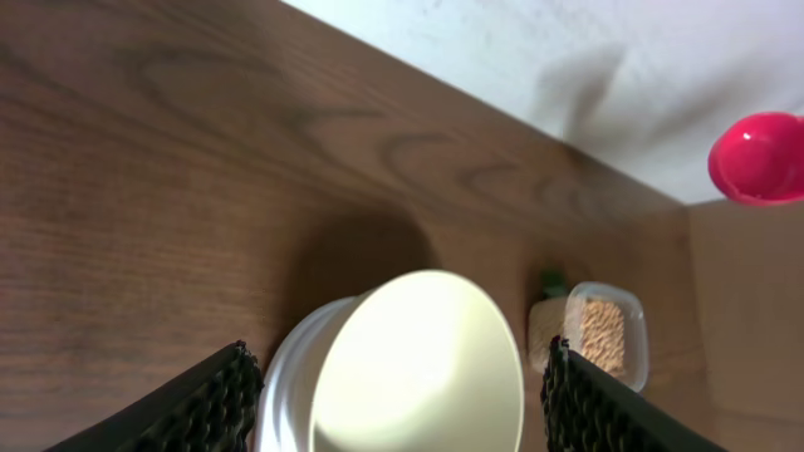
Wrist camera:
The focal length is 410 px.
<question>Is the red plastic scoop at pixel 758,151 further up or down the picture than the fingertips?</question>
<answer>up</answer>
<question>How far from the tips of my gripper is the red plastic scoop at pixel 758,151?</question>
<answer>33.4 cm</answer>
